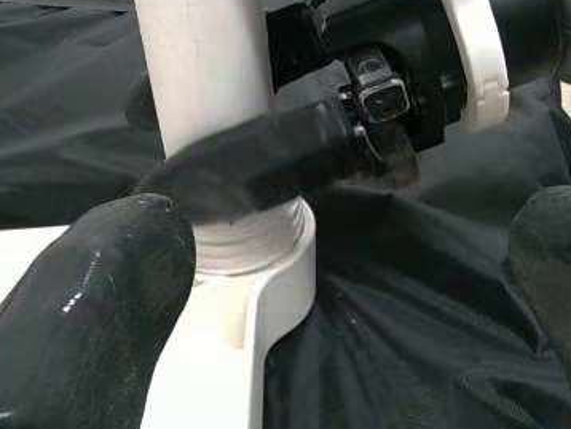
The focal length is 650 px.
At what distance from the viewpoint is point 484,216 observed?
11.14 inches

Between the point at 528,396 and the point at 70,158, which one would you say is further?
the point at 70,158

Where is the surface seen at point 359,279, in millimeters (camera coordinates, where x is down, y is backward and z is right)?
(27, -266, 31)

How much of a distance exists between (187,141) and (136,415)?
13.9 centimetres

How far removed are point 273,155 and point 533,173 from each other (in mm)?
169

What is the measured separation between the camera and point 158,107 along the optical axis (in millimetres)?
213

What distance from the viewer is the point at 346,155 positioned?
0.599 ft

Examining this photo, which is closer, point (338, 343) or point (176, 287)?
point (176, 287)

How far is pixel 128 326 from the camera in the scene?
7.5 cm

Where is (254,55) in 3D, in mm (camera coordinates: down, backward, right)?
(-49, -198, -9)

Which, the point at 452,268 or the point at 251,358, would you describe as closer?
the point at 251,358

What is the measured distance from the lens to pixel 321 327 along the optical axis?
248 millimetres

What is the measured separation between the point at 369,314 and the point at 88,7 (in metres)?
0.398

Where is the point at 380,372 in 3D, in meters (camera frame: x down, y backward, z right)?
(0.055, -0.227, 0.034)

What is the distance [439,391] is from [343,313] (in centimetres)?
4.9

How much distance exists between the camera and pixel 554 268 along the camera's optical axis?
86 mm

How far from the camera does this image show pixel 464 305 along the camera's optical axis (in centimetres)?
24.7

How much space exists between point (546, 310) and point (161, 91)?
0.484 feet

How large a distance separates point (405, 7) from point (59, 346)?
0.480 ft

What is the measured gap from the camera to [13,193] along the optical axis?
0.304 metres

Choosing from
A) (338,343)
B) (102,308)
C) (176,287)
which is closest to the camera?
(102,308)

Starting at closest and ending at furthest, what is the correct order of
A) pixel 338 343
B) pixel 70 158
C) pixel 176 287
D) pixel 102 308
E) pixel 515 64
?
pixel 102 308 < pixel 176 287 < pixel 515 64 < pixel 338 343 < pixel 70 158

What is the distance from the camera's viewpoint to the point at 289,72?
0.214m
